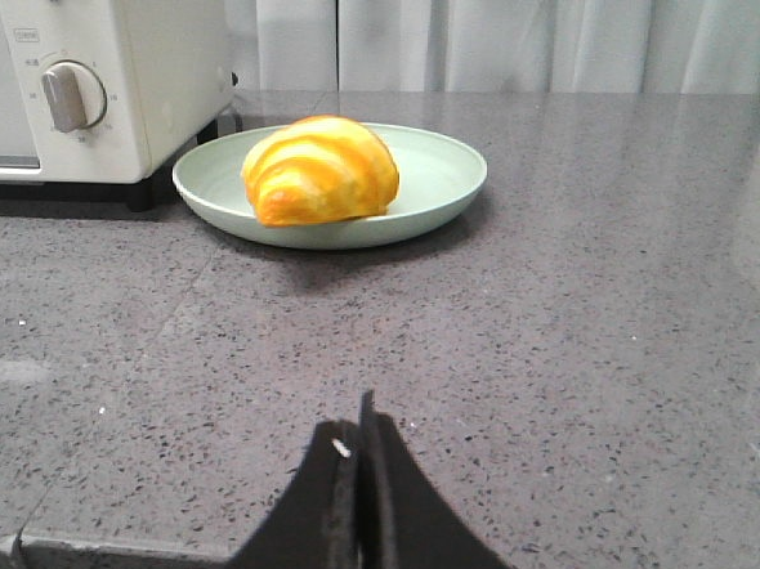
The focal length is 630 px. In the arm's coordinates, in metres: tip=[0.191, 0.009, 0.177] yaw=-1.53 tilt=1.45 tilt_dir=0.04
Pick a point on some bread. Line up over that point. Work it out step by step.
Bread: at (320, 171)
Going straight down, the gripper lands: below the image
Offset right in the image ≈ -0.015 m
Offset up in the image ≈ 0.202 m
Image right, in the arm's axes = (cos(yaw), sin(yaw)) = (cos(-1.53), sin(-1.53)) = (0.041, -0.999)
Image up, in the arm's axes = (-sin(yaw), cos(yaw)) = (0.999, 0.041)
Move = offset right * image right + offset up * image up = -0.015 * (0.041, -0.999) + 0.202 * (0.999, 0.041) = (0.201, 0.023) m
Goal = tip + move = (0.191, 0.009) + (0.201, 0.023) = (0.392, 0.032) m
Length of the move = sqrt(0.201^2 + 0.023^2) = 0.202 m
Lined up before moving (within 0.02 m)? 0.202 >= 0.02, so no
